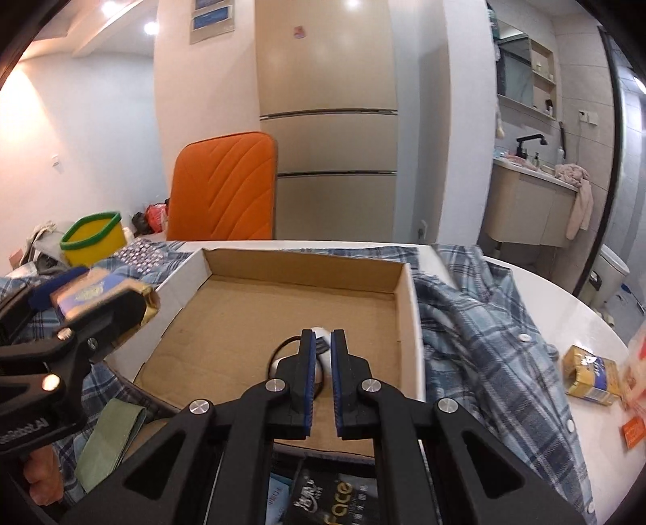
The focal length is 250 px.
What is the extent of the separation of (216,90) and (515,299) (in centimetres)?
167.9

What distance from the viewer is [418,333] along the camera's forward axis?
0.163 metres

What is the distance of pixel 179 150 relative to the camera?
1321 mm

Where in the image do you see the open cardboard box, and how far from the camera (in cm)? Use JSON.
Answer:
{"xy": [408, 307], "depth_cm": 20.1}

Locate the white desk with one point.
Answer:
(565, 319)

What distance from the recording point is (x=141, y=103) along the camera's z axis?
73.67 inches

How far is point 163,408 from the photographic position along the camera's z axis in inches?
5.71

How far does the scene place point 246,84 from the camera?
108.6 cm

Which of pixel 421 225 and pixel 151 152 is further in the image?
pixel 151 152

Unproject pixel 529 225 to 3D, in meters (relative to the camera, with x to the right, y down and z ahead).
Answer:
(1.133, -0.258, 0.994)

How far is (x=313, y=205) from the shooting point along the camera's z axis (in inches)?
39.07

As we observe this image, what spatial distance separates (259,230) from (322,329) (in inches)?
9.90

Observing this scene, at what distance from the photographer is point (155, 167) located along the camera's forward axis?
2.446m

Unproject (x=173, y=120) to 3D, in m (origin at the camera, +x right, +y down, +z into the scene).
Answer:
(-0.994, -1.010, 1.196)

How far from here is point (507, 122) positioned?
103.1 centimetres

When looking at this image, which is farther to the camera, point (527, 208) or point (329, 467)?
point (527, 208)

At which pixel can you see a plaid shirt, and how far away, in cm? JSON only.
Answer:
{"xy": [481, 347], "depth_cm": 15.4}

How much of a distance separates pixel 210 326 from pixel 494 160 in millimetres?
1352

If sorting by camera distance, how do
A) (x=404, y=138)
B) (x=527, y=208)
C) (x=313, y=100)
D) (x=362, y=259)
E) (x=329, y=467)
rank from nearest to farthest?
(x=329, y=467) → (x=362, y=259) → (x=313, y=100) → (x=527, y=208) → (x=404, y=138)

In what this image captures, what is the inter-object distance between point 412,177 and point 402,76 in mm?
646
